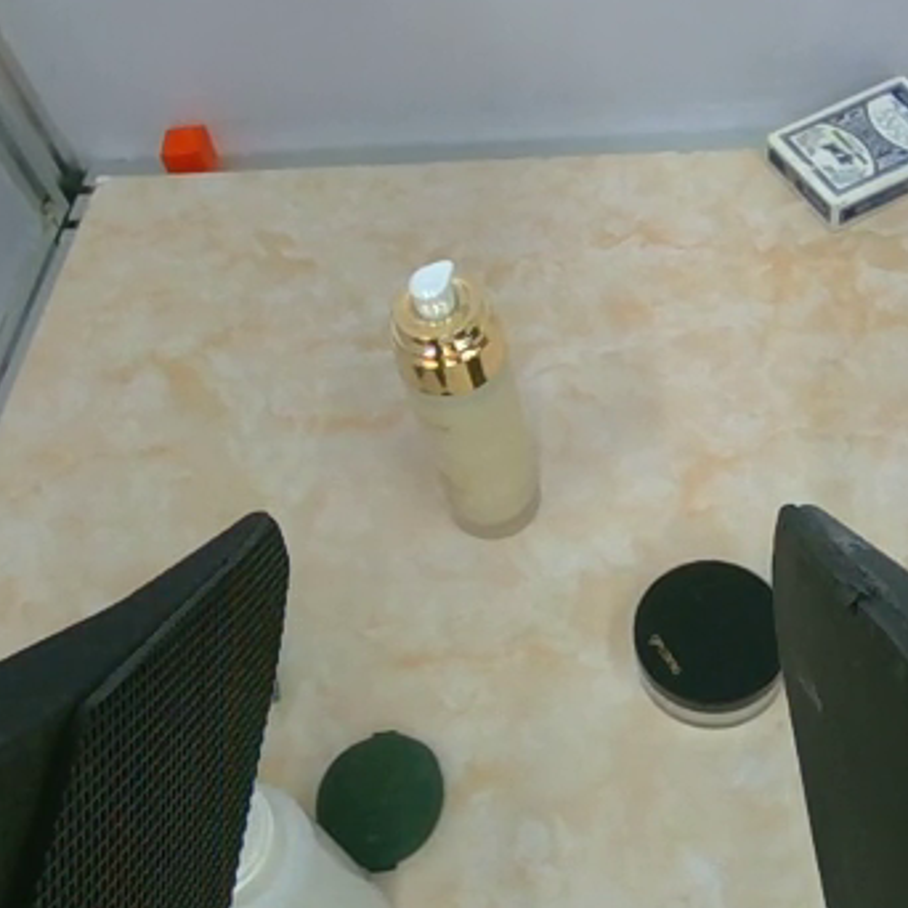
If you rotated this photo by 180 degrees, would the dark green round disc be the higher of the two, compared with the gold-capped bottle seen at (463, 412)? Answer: Yes
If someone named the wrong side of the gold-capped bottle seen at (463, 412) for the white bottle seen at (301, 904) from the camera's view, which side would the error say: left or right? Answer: Right
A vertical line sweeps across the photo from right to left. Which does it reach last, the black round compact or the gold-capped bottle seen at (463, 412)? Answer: The gold-capped bottle
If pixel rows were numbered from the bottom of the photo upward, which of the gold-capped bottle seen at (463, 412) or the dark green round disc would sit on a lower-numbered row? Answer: The dark green round disc
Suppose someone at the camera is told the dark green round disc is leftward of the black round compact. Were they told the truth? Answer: Yes
